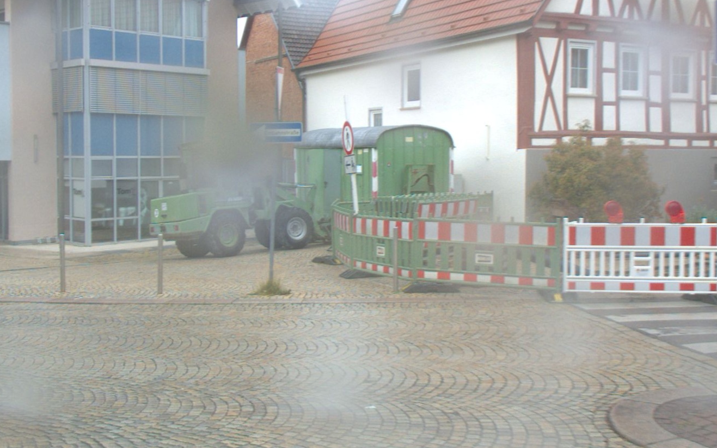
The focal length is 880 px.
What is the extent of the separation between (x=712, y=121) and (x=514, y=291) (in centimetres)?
1391

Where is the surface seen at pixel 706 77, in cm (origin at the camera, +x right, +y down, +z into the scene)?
(934, -377, 2372)

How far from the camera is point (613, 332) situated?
9.91 meters

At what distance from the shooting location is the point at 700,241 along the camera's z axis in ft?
38.7

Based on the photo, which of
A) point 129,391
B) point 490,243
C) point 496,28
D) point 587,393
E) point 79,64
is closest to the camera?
point 587,393

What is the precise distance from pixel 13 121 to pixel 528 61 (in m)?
18.7

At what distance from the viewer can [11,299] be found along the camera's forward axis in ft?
44.7

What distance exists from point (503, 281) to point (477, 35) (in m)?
10.7

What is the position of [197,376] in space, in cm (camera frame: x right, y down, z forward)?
(-149, 134, 812)

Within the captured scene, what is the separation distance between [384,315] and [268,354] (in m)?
2.65

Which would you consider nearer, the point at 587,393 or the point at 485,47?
the point at 587,393

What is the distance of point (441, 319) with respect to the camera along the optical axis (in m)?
10.9

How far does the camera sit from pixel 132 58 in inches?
1227

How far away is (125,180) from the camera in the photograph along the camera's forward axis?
3124 cm

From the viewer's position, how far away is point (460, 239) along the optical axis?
506 inches

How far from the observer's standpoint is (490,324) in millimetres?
10627

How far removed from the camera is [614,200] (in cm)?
1932

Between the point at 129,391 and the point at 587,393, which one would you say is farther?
the point at 129,391

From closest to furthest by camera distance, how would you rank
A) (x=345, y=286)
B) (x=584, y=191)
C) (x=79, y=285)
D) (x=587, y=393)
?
(x=587, y=393) < (x=345, y=286) < (x=79, y=285) < (x=584, y=191)

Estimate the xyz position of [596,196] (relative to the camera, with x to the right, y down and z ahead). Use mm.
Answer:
(5141, -559, 19090)

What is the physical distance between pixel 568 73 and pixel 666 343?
13.3 meters

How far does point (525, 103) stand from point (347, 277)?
8.03 meters

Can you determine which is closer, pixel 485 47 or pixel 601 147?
pixel 601 147
